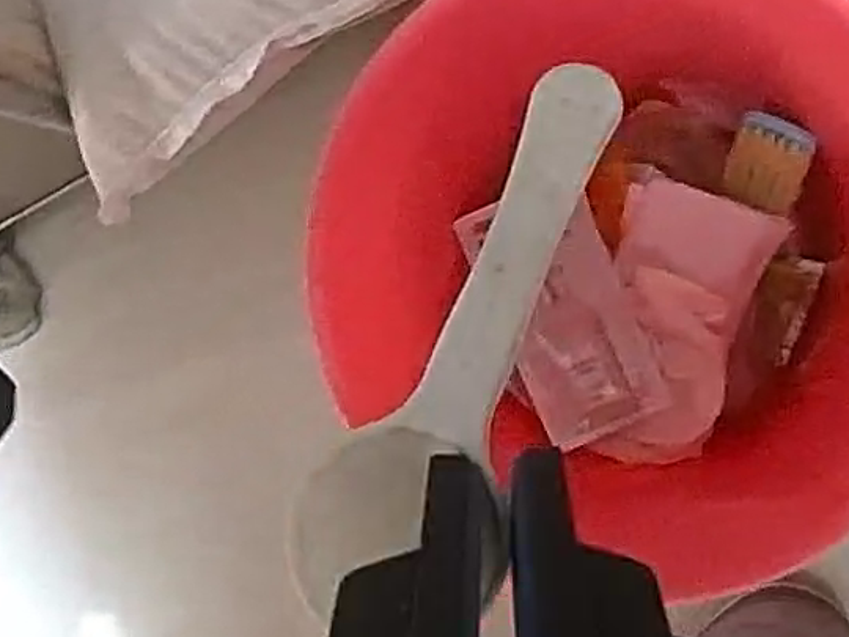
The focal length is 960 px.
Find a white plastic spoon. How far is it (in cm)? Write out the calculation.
Location: (356, 511)
Edges: (317, 614), (619, 95)
Size in pixels = sqrt((619 - 317)^2 + (614 - 95)^2) = 600 px
True size: about 8.1 cm
Distance = focal length * true size / size in pixels = 960 * 8.1 / 600 = 13.0 cm
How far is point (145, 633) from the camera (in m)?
0.61
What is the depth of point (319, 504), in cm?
12.1
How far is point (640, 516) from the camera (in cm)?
38.2
